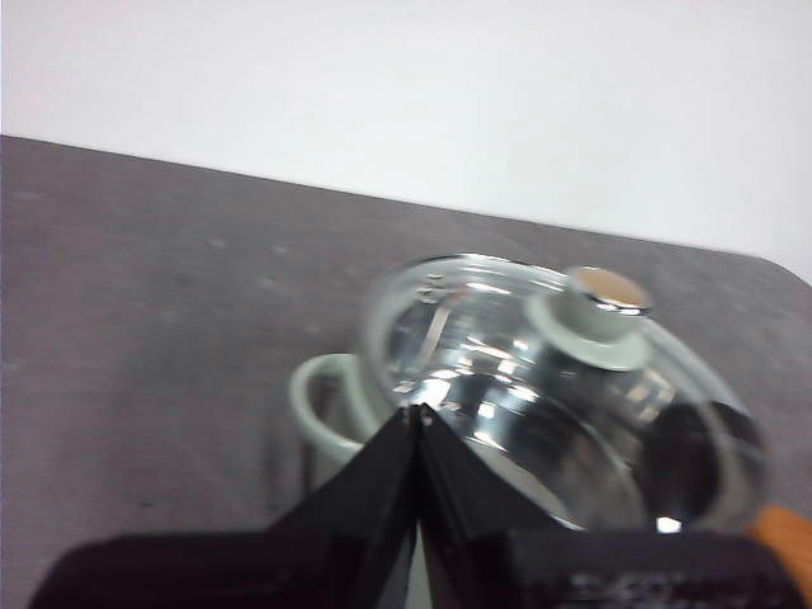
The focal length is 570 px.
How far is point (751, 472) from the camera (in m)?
0.31
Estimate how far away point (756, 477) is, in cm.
30.3
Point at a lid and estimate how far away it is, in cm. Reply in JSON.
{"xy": [509, 387], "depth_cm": 40.4}
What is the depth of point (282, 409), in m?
0.43
